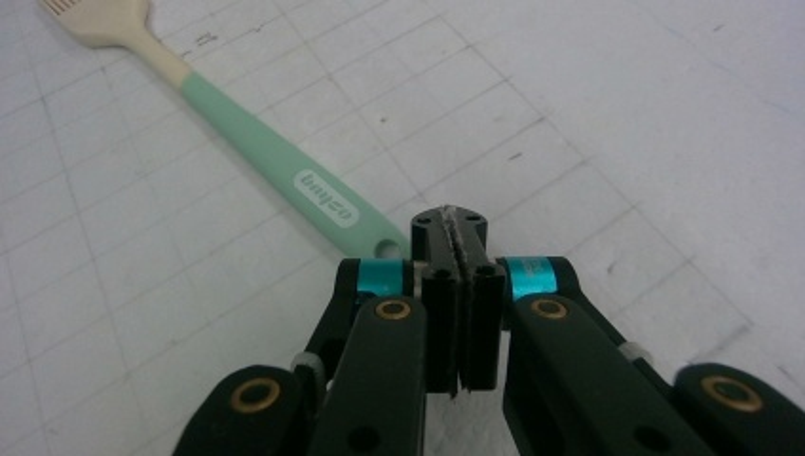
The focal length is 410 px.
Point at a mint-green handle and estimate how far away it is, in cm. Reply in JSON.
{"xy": [344, 217], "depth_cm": 12.1}
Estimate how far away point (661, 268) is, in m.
0.109
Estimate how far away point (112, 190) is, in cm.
13.5
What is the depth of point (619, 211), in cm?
11.7
